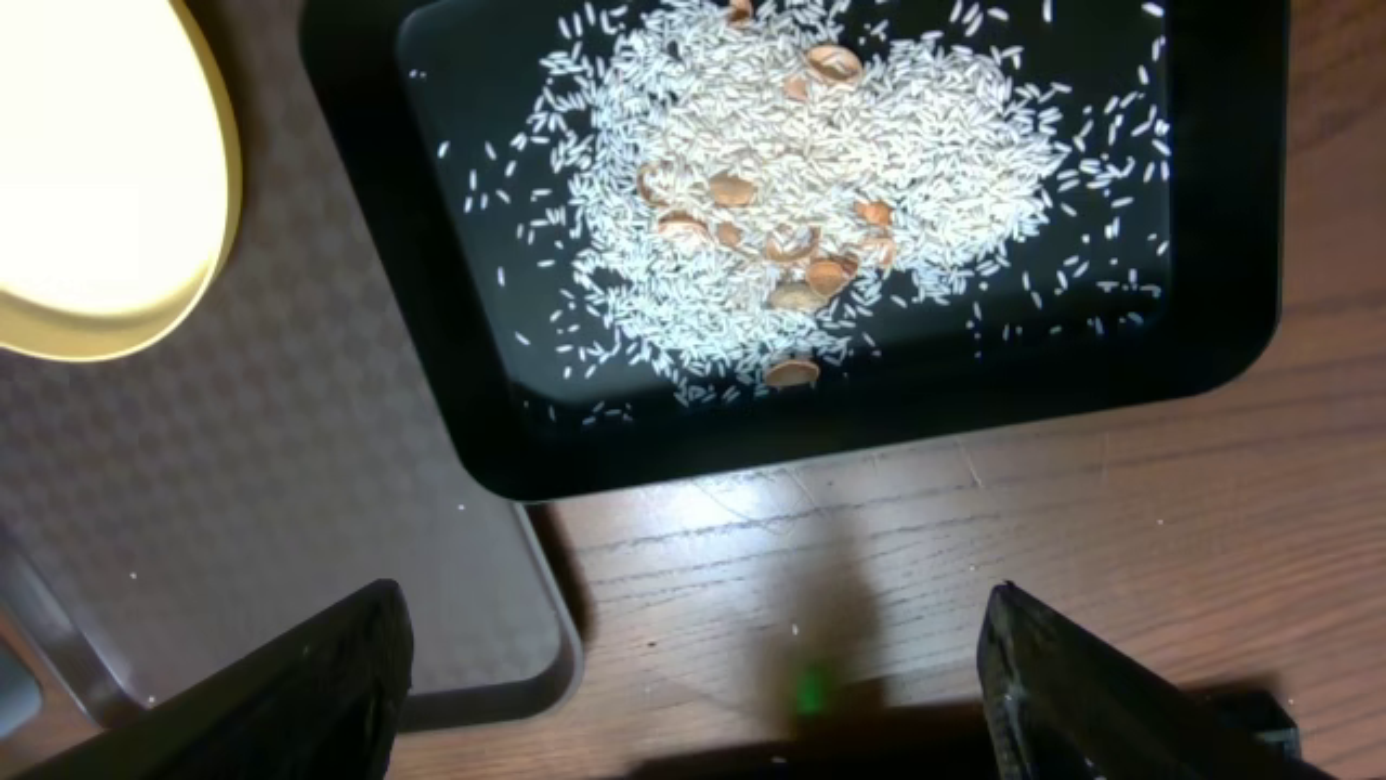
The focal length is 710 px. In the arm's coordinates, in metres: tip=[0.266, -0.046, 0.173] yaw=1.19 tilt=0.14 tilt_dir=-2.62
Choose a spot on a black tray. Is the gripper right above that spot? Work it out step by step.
Black tray: at (1051, 371)
Spot straight below the gripper: (742, 318)
Error right in the image ≈ 0.111 m
Error up in the image ≈ -0.014 m
Image right, in the arm's axes = (cos(yaw), sin(yaw)) = (cos(1.19), sin(1.19)) = (0.372, 0.928)
Image up, in the arm's axes = (-sin(yaw), cos(yaw)) = (-0.928, 0.372)
Move = error right × image right + error up × image up = 0.111 × (0.372, 0.928) + (-0.014) × (-0.928, 0.372) = (0.054, 0.098) m
New position = tip + move = (0.266, -0.046) + (0.054, 0.098) = (0.320, 0.052) m
Distance to move = √(0.054² + 0.098²) = 0.112 m
Lined up (within 0.02 m)? 0.112 ≥ 0.02, so no
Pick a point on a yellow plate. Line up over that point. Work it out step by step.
Yellow plate: at (118, 128)
Spot straight below the gripper: (742, 318)
Error right in the image ≈ -0.248 m
Error up in the image ≈ 0.067 m
Image right, in the arm's axes = (cos(yaw), sin(yaw)) = (cos(1.19), sin(1.19)) = (0.372, 0.928)
Image up, in the arm's axes = (-sin(yaw), cos(yaw)) = (-0.928, 0.372)
Move = error right × image right + error up × image up = -0.248 × (0.372, 0.928) + 0.067 × (-0.928, 0.372) = (-0.154, -0.205) m
New position = tip + move = (0.266, -0.046) + (-0.154, -0.205) = (0.112, -0.251) m
Distance to move = √((-0.154)² + (-0.205)²) = 0.256 m
Lined up before moving (within 0.02 m)? 0.256 ≥ 0.02, so no
